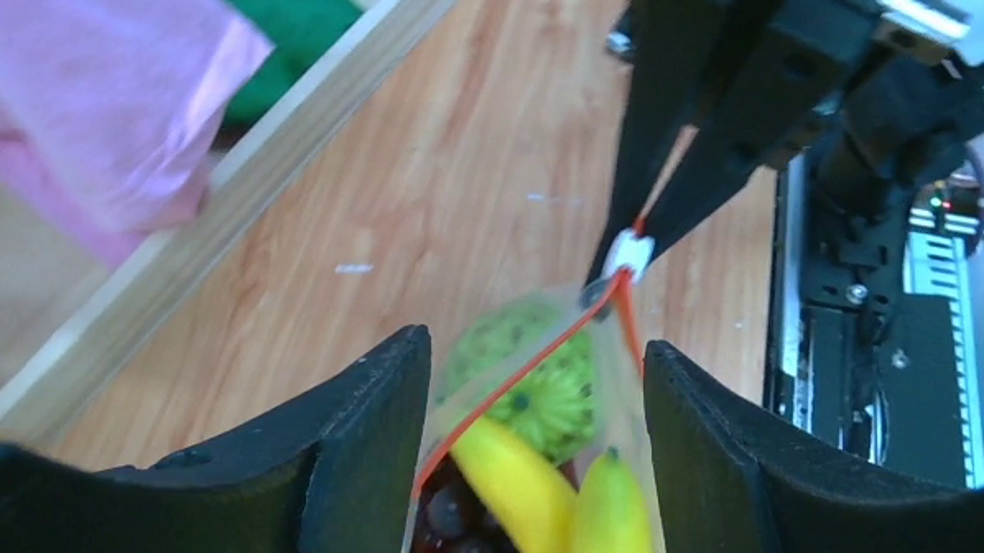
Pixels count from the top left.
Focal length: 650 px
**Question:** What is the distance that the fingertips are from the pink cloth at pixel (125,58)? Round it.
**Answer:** 8 in

